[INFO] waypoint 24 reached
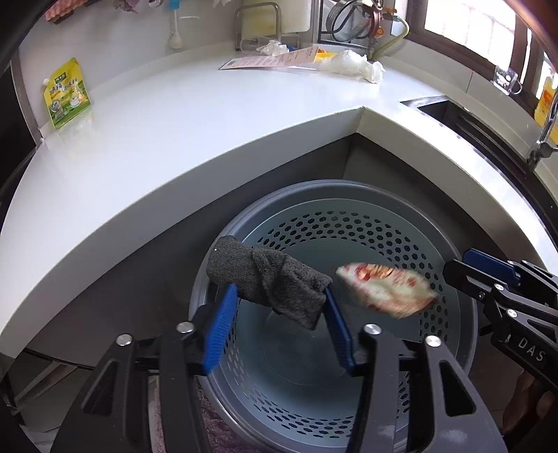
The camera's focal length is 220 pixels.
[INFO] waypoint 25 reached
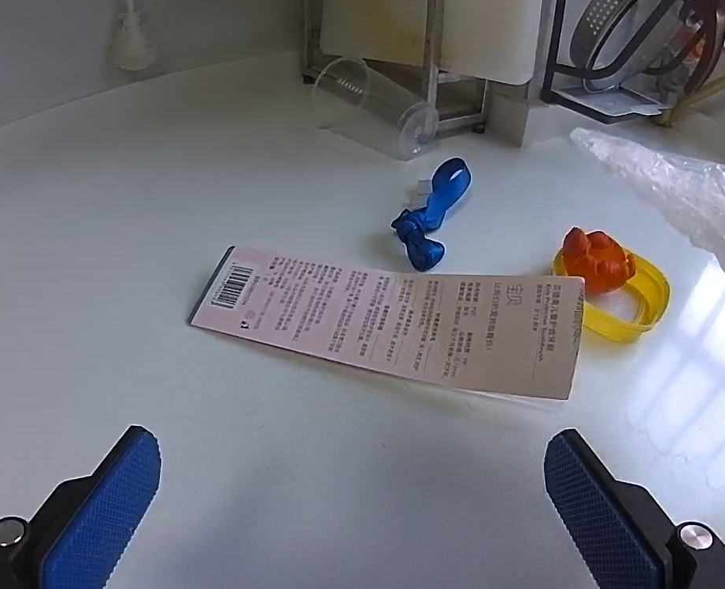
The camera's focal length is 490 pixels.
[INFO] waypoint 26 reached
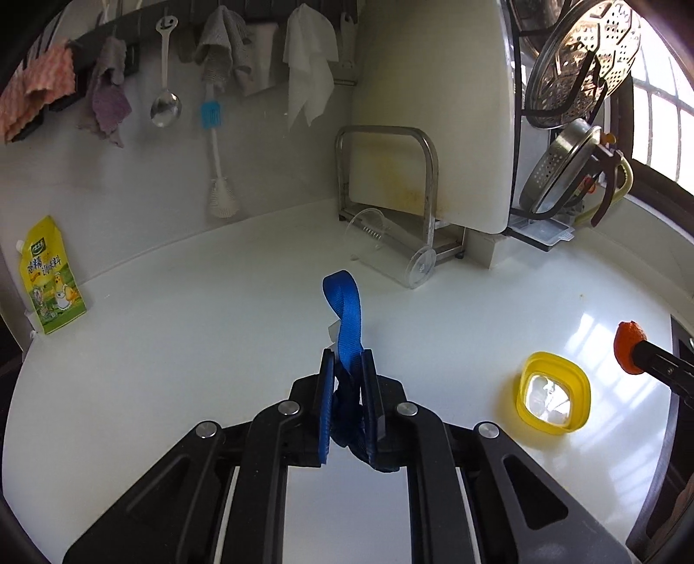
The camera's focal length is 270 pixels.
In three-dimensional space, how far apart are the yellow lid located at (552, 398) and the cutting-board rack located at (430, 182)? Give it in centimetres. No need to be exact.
24 centimetres.
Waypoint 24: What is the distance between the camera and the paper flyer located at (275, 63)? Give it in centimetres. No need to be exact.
28 centimetres.
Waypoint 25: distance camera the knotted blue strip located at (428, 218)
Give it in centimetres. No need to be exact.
29 centimetres.
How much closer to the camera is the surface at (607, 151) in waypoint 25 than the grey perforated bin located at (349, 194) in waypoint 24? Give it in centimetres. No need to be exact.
6 centimetres.
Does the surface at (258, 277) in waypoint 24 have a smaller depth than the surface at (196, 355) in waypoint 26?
Yes.
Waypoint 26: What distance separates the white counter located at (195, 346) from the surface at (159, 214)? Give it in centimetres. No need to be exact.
24 centimetres.
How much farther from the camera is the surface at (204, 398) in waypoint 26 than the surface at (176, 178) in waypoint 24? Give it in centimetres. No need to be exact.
6 centimetres.
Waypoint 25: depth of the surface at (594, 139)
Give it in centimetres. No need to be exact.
16 centimetres.
